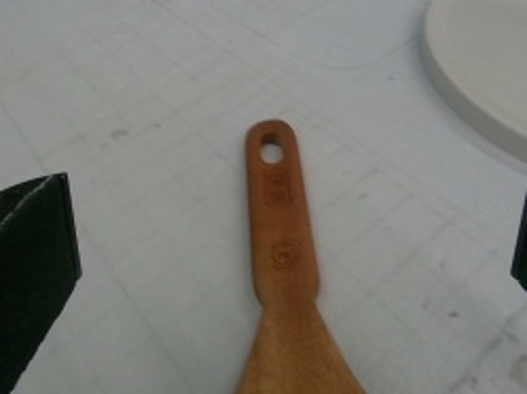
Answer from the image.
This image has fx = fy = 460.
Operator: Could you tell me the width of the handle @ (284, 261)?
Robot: Roughly 0.023m
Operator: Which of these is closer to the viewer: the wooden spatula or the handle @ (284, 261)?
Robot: The wooden spatula
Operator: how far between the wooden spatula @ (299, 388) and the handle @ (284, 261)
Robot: Roughly 0.045m
